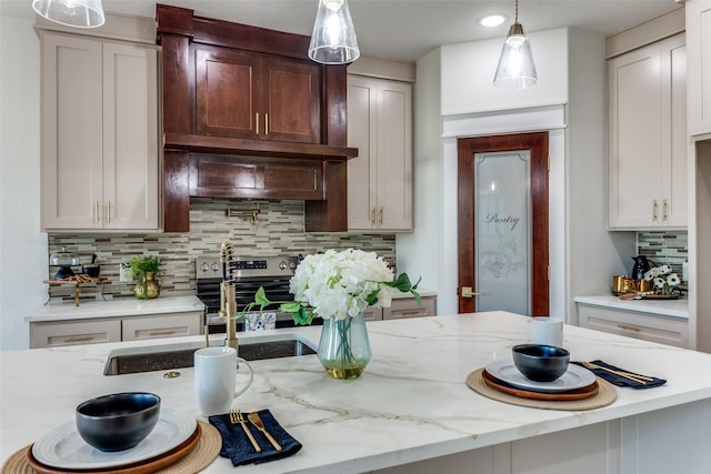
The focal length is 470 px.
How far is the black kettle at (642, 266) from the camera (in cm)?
316.9
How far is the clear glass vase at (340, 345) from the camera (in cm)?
126.1
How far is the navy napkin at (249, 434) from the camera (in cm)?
86.6
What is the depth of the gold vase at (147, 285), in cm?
303.8
